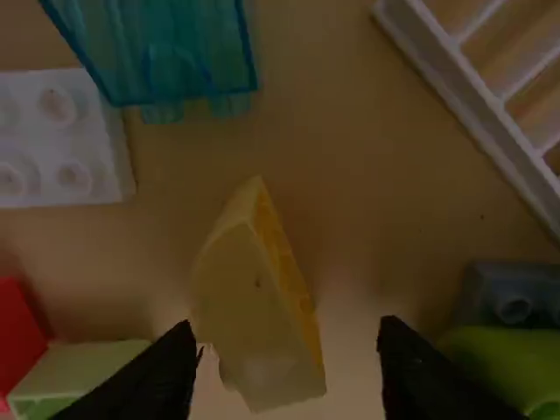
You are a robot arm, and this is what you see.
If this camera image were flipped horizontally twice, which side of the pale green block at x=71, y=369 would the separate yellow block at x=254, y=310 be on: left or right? right
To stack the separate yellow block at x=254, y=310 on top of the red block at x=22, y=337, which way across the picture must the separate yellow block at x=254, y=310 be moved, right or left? left
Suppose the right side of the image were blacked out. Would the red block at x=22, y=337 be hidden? no
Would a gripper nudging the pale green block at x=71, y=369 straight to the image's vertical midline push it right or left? right
